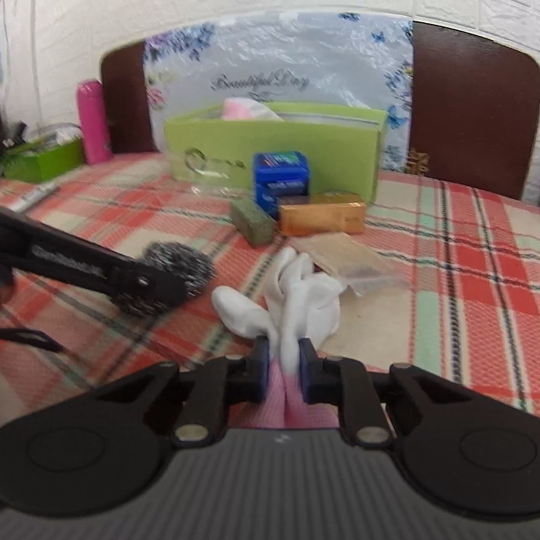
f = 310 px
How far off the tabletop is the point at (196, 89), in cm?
11.9
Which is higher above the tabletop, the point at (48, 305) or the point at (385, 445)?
point at (385, 445)
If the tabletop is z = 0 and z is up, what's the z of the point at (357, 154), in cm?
6.2
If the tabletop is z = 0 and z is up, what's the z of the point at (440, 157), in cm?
3.7
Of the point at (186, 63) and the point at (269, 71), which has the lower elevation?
point at (269, 71)
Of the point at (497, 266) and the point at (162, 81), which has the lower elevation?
point at (497, 266)
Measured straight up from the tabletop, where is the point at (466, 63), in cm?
19.2
